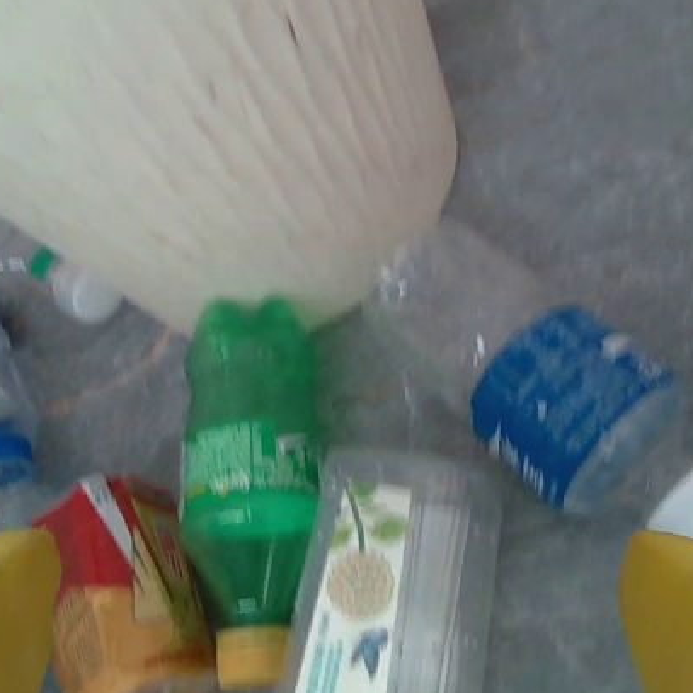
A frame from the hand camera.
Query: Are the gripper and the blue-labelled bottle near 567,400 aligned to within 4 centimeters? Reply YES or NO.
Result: NO.
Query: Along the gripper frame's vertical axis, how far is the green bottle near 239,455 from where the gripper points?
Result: It's 9.4 centimeters down in the gripper's frame.
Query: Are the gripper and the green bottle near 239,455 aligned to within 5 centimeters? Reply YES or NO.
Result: NO.
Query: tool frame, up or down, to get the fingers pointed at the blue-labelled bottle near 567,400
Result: The gripper should go down.
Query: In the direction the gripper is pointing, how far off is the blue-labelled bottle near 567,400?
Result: About 11.2 centimeters, forward only.
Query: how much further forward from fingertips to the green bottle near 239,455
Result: 14.4 centimeters.
